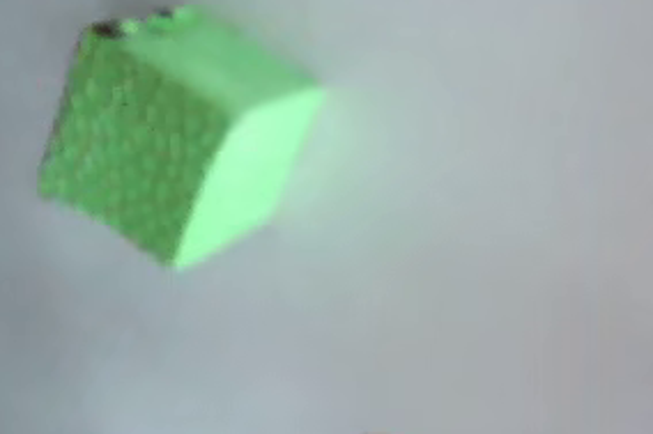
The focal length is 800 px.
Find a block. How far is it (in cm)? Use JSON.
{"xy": [185, 120], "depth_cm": 12.4}
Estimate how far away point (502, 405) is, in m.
0.142
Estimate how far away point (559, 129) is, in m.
0.123
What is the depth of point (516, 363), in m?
0.138
